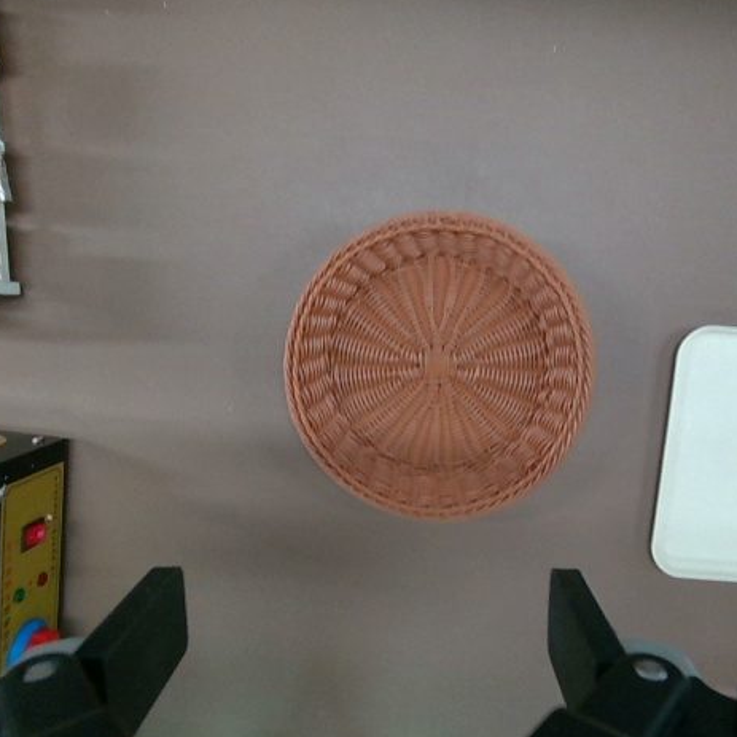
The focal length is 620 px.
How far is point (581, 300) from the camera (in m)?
0.63
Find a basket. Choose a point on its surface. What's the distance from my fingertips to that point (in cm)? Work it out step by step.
Where the fingertips would meet: at (372, 577), depth ≈ 16.3 cm
Basket: at (440, 362), depth ≈ 62.9 cm
Forward = object depth − fingertip depth = 62.9 − 16.3 = 46.6 cm
Right of the fingertips ≈ 3.4 cm
Down from the fingertips ≈ -7.0 cm
Total distance = √(forward² + right² + down²) = √(46.6² + 3.4² + (-7.0)²) = 47.2 cm
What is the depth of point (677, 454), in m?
0.64
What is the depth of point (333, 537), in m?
0.66
